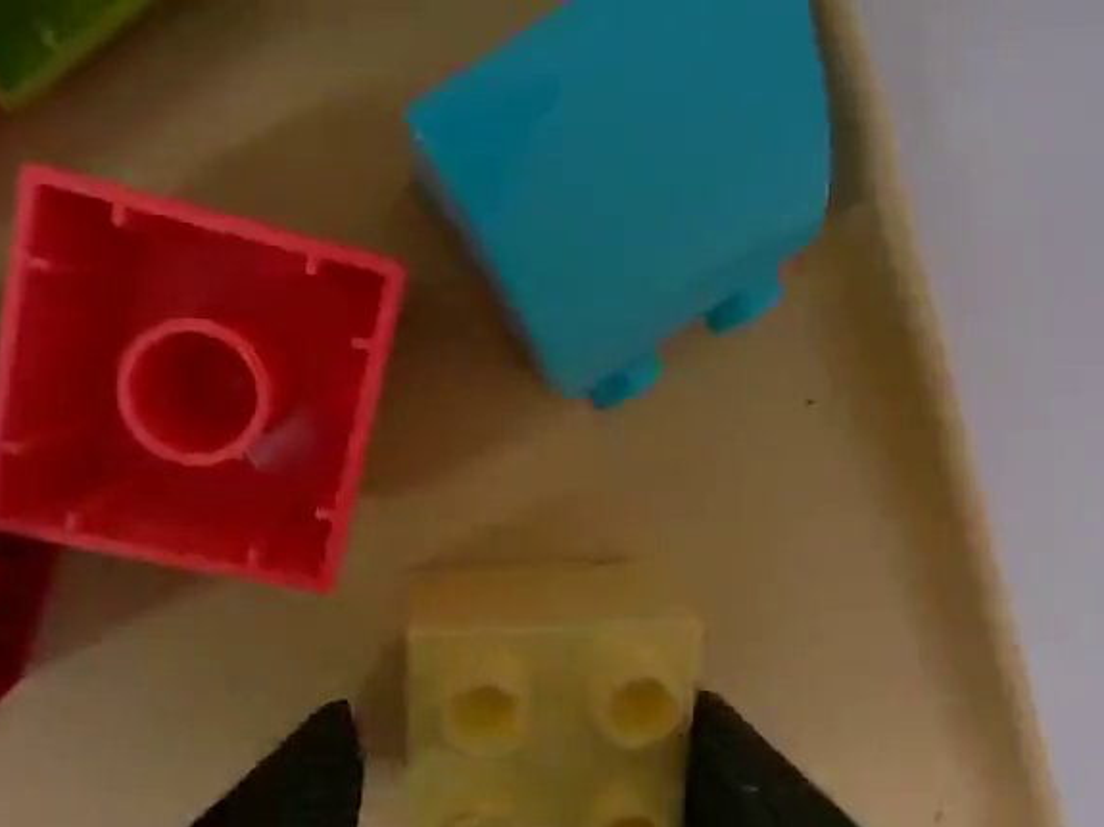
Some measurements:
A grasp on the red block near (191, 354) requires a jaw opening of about 3.2 cm.
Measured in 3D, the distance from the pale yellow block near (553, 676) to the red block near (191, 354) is 5.0 cm.
